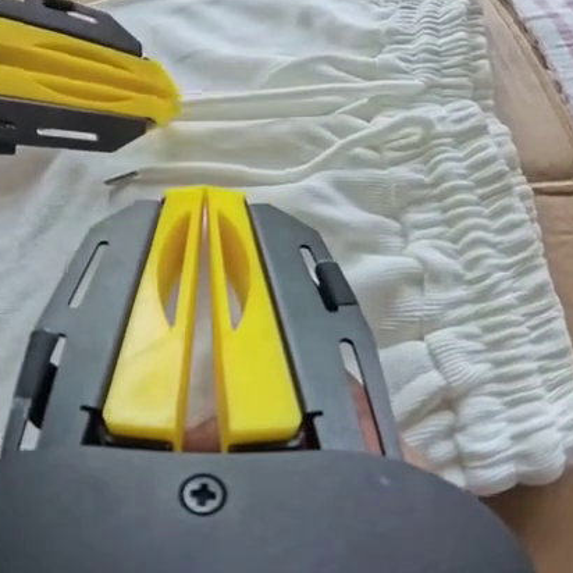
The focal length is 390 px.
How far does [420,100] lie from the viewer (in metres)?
0.245

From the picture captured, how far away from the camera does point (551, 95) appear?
25.0 centimetres

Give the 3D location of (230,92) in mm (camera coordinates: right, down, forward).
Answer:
(-43, -159, 295)

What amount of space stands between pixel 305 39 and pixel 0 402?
38.6 cm

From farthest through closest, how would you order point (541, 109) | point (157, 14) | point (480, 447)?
point (157, 14)
point (541, 109)
point (480, 447)

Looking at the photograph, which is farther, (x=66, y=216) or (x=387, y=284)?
(x=66, y=216)

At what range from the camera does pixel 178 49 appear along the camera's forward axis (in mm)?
356

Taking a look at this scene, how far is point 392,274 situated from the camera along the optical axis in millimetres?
200

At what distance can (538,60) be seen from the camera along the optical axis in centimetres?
26.5

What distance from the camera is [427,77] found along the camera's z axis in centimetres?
24.7

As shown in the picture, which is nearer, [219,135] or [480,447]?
[480,447]

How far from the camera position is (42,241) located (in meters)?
0.279

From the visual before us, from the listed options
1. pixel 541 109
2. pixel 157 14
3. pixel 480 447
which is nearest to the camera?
pixel 480 447

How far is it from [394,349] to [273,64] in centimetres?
25.0

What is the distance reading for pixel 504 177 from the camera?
0.198 m

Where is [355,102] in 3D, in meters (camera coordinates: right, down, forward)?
(0.053, -0.127, 0.259)

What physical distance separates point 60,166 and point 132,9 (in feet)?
1.030

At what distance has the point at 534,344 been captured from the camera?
6.80 inches

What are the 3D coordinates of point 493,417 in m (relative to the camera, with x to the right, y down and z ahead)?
(0.093, 0.061, 0.166)

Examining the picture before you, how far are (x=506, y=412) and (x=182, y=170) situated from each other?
0.801 ft

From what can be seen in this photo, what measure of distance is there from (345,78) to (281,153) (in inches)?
3.31

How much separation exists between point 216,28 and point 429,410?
1.323ft

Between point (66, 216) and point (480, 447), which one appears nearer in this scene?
point (480, 447)
